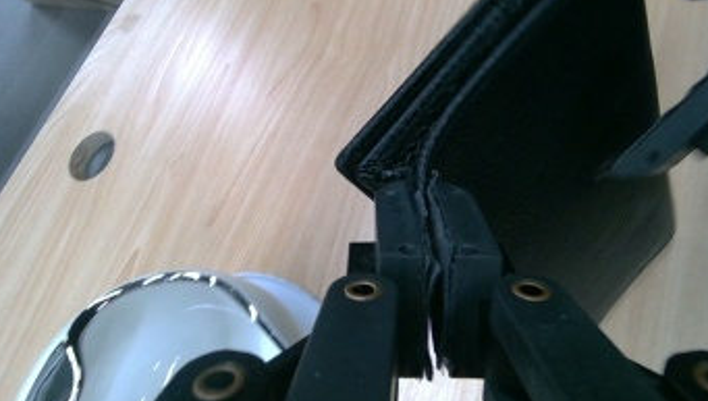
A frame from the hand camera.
At what distance from the camera does the spot near <173, 327> appear? 23.9 cm
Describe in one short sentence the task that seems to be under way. The gripper is holding a black leather wallet by its edge.
How far is the surface at <177, 348> from me, looking through this camera? 24.9 cm
From where this photo was taken, how far away is the surface at <358, 306>? 6.7 cm
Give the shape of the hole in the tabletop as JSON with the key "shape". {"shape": "round"}
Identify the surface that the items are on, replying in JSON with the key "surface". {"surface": "light wood-grain tabletop"}
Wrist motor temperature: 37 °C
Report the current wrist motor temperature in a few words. 37 °C
depth from camera for the surface at <513, 212> 13.8 cm
